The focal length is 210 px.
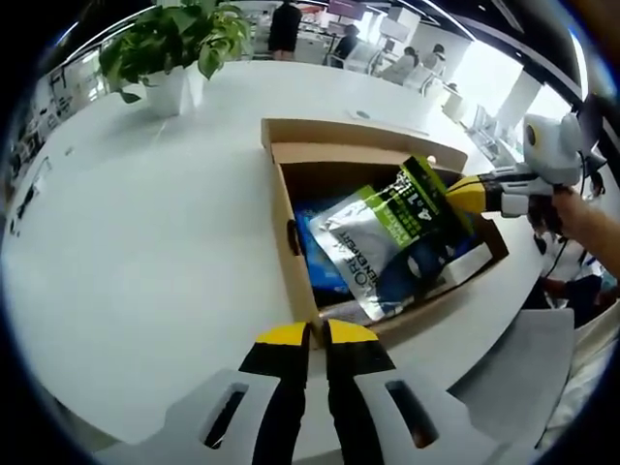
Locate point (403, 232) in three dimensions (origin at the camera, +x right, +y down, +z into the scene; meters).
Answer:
(0.087, 0.001, 0.196)

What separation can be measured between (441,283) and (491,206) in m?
0.102

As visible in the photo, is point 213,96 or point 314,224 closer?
point 314,224

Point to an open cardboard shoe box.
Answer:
[358,136]

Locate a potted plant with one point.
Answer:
(174,47)

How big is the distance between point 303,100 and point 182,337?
55.7 centimetres

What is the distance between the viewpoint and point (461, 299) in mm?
245

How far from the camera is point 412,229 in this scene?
0.645ft

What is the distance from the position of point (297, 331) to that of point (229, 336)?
0.384ft

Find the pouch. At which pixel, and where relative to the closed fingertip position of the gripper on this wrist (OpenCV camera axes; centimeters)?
[387,237], offset (7.2, -4.4, 7.1)

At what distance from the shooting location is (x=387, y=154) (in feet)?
1.159

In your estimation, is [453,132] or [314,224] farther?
[453,132]

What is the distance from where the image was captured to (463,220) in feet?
0.632

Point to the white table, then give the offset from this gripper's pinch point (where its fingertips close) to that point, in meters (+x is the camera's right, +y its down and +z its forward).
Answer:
[145, 241], offset (-0.214, -0.037, 0.066)

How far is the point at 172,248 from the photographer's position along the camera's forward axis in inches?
7.79

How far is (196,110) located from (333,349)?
20.56 inches

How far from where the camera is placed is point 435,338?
206 mm

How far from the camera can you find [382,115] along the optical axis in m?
0.516

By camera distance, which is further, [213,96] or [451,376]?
[213,96]

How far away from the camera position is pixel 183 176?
0.831 ft

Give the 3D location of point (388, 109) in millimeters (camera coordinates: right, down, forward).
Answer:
(238, -403, 568)
